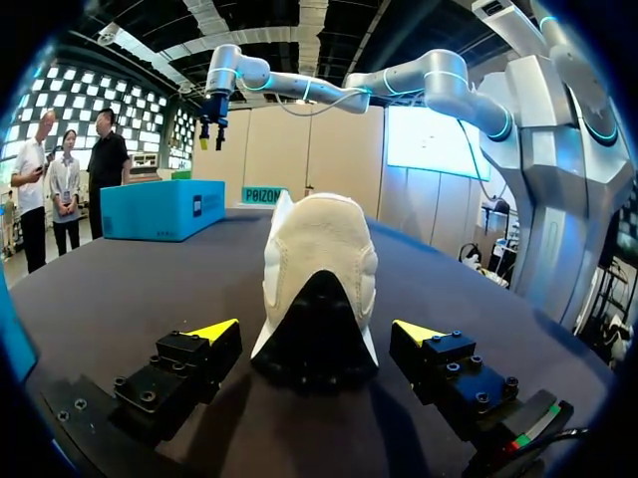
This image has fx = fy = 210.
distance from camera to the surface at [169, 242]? 0.395 metres
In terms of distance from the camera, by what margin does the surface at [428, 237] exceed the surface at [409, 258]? 1.953 metres
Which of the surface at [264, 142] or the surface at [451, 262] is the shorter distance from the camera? The surface at [451, 262]
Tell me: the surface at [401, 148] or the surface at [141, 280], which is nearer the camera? The surface at [141, 280]
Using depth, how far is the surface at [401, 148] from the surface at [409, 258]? 1.749 metres
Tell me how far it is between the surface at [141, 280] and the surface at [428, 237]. 2.708 metres
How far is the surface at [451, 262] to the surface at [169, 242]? 0.640 metres
